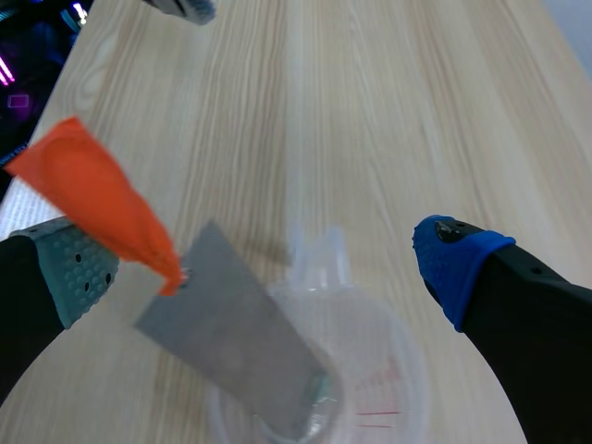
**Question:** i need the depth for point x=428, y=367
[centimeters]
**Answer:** Approximately 24.6 cm.

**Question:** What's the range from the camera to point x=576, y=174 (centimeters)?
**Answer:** 36.7 cm.

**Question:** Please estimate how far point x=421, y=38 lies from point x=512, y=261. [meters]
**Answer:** Best guess: 0.444 m.

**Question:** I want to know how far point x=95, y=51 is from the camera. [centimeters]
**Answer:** Somewhere near 34.0 cm.

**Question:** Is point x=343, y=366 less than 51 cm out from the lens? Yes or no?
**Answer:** Yes

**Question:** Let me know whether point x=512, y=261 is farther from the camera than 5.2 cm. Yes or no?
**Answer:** Yes

